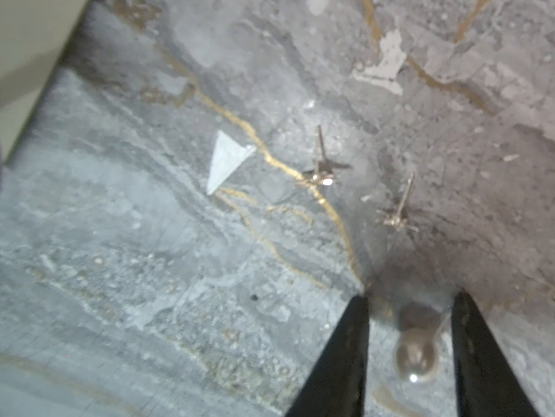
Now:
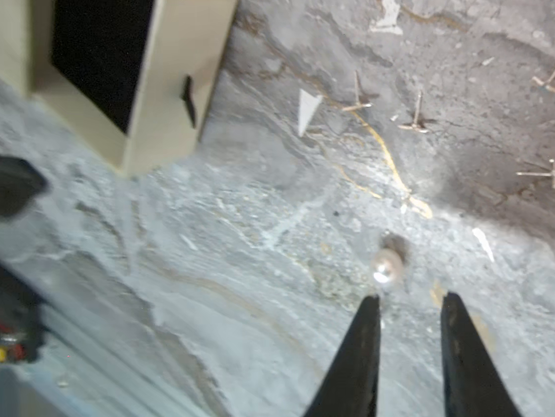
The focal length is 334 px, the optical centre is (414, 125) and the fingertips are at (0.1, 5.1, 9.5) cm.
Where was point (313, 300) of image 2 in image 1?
[202, 390]
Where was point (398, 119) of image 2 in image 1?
[371, 200]
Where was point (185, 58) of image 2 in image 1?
out of view
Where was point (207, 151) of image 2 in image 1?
[23, 186]
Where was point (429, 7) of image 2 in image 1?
[450, 70]
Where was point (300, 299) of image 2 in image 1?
[180, 388]
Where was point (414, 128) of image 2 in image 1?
[392, 216]
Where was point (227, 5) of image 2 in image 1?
out of view
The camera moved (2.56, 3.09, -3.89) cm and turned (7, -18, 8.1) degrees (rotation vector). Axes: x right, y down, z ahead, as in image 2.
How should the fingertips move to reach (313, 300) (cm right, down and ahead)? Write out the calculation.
Match in image 1: (202, 390)
Lens distortion: small
With the camera's turn undone = (202, 390) rotated by (-7, 18, -8.1) degrees = (353, 445)
Shift in y = 445 - 300 = 145 px
Pixels from centre = 445 - 125 = 320 px
Depth = (focal length * move down - pixels from centre * move ahead) / shift = (334 * 3.09 - 320 * (-3.89)) / 145 = (1032.06 - (-1244.8)) / 145 = 2276.86 / 145 = 15.7 cm
Right of the camera ≈ -4.7 cm
Down from the camera ≈ 7.7 cm
Offset = (right, down, depth) - fingertips = (-4.7, 7.7, 15.7) - (0.1, 5.1, 9.5) = (-4.8, 2.6, 6.2) cm
Would the fingertips close on that exact spot? no
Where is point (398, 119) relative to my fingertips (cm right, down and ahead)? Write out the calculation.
Match in image 1: (371, 200)
Lens distortion: small
With the camera's turn undone = (371, 200) rotated by (-7, 18, -8.1) degrees = (492, 244)
Shift in y = 244 - 119 = 125 px
Pixels from centre = 244 - 125 = 119 px
Depth = (focal length * move down - pixels from centre * move ahead) / shift = (334 * 3.09 - 119 * (-3.89)) / 125 = (1032.06 - (-462.91)) / 125 = 1494.97 / 125 = 12.0 cm
Right of the camera = (x - centre x) * depth / focal length = (398 - 414) * 12.0 / 334 = -0.6 cm
Down from the camera = (y - centre y) * depth / focal length = (119 - 125) * 12.0 / 334 = -0.2 cm
Offset = (right, down, depth) - fingertips = (-0.6, -0.2, 12.0) - (0.1, 5.1, 9.5) = (-0.7, -5.3, 2.5) cm
Would the fingertips close on that exact spot? no
